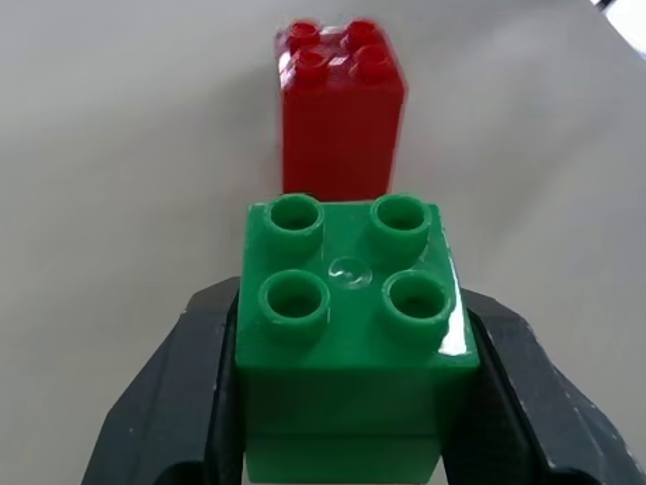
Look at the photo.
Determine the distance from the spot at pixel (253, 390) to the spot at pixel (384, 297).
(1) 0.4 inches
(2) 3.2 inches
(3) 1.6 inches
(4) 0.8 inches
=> (4) 0.8 inches
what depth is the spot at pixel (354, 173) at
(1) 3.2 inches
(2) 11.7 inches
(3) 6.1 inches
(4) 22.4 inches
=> (3) 6.1 inches
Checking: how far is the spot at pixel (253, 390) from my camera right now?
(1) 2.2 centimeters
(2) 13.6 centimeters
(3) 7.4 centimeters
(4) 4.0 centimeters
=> (3) 7.4 centimeters
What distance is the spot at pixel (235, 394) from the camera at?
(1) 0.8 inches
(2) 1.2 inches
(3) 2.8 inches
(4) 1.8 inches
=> (3) 2.8 inches
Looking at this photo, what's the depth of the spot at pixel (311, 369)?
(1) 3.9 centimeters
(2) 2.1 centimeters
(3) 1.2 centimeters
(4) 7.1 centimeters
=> (4) 7.1 centimeters
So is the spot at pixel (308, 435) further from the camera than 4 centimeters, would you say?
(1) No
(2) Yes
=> (2) Yes
